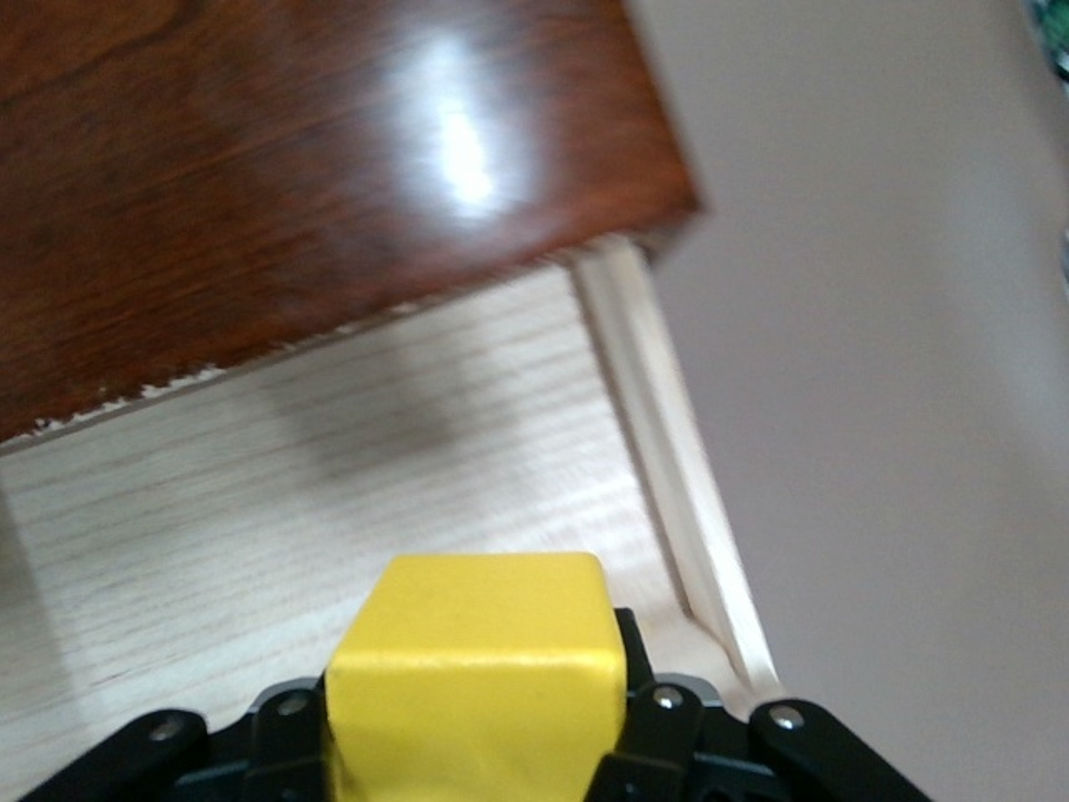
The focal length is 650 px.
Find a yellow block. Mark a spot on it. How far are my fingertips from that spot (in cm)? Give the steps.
Where the fingertips would meet: pixel (496, 639), depth ≈ 16.4 cm
Yellow block: pixel (476, 675), depth ≈ 10.7 cm
Forward = object depth - fingertip depth = 10.7 - 16.4 = -5.7 cm
Right of the fingertips ≈ 0.1 cm
Down from the fingertips ≈ -1.5 cm
Straight-line distance = sqrt(forward^2 + right^2 + down^2) = sqrt((-5.7)^2 + 0.1^2 + (-1.5)^2) = 5.9 cm
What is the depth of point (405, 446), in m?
0.26
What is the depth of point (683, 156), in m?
0.18
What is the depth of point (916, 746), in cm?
38.6
